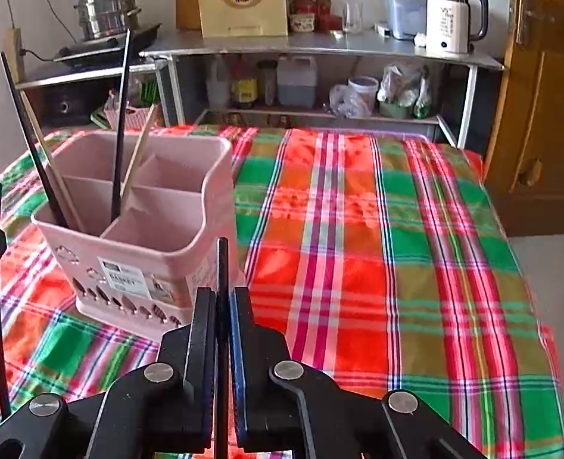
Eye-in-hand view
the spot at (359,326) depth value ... 29.5 cm
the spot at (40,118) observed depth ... 131.0 cm
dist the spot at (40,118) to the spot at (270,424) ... 171.2 cm
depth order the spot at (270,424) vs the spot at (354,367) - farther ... the spot at (354,367)
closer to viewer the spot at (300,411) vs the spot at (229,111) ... the spot at (300,411)
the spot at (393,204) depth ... 42.8 cm
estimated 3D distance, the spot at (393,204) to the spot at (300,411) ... 38.6 cm
